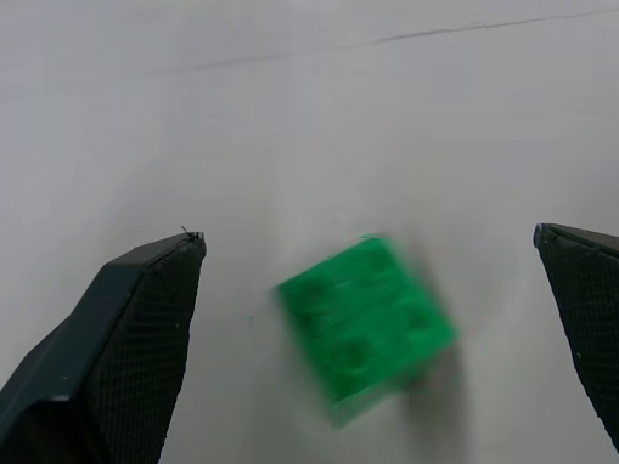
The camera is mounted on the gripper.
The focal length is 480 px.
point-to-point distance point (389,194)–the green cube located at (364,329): 6.9 cm
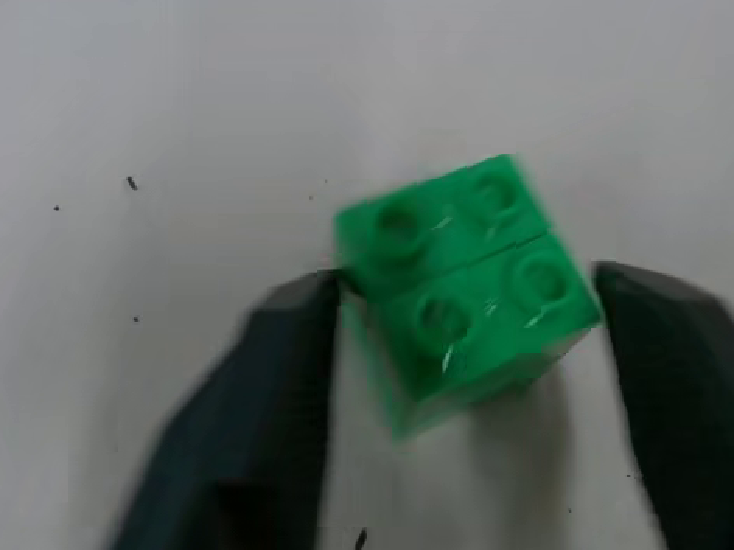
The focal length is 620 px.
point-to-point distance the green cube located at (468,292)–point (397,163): 6.4 cm
